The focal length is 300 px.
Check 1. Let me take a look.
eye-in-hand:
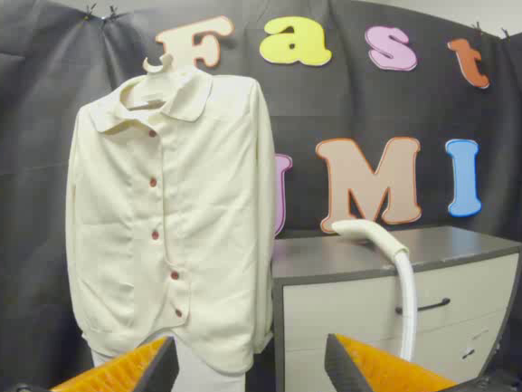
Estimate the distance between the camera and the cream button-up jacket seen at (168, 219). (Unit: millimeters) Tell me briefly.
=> Looks like 486 millimetres.
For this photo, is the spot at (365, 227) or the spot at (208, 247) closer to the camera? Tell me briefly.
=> The spot at (208, 247), it seems.
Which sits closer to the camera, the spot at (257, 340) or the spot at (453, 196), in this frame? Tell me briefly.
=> The spot at (257, 340).
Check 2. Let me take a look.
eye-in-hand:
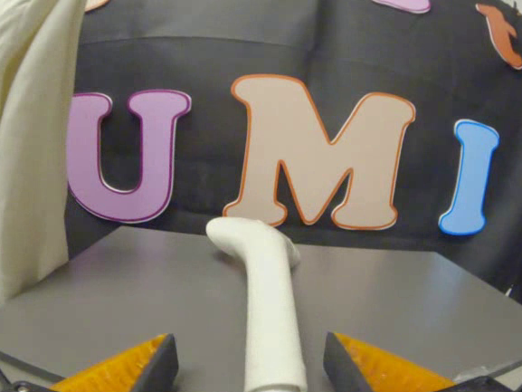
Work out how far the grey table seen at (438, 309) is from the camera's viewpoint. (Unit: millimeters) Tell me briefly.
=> Close to 249 millimetres.
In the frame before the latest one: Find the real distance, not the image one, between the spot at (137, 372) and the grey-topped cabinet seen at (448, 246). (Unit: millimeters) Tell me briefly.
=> Looks like 636 millimetres.
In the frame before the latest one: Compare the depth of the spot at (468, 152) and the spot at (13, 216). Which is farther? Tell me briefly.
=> My answer is the spot at (468, 152).
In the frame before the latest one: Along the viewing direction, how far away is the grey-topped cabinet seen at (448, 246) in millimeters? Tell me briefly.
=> I'd say 536 millimetres.
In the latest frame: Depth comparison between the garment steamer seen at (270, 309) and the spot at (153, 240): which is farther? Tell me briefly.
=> I'd go with the spot at (153, 240).
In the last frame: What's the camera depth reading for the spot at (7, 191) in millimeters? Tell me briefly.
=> It's about 172 millimetres away.
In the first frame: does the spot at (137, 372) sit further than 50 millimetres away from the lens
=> Yes
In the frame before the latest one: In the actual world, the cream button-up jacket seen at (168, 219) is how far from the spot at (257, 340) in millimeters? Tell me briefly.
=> 294 millimetres or so.
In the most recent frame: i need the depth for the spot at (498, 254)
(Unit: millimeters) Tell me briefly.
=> About 618 millimetres.
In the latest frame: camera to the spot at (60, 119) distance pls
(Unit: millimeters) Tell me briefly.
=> It's 220 millimetres away.
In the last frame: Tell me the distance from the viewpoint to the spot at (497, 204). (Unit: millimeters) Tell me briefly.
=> It's 591 millimetres away.
